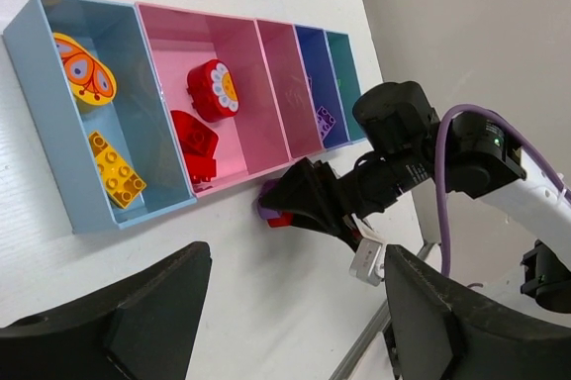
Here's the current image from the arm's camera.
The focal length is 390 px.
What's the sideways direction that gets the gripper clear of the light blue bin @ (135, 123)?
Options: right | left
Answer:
right
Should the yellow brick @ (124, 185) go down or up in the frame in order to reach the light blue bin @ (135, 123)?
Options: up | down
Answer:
up
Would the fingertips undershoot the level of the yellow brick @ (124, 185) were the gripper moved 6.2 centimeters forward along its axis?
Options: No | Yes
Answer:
Yes
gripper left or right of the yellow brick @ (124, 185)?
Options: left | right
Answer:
right
